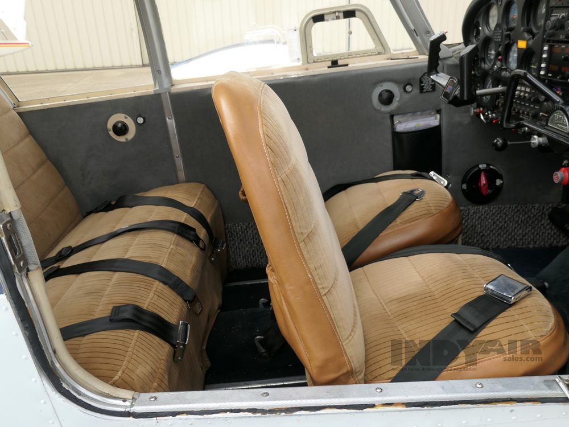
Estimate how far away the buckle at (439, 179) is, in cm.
139.7
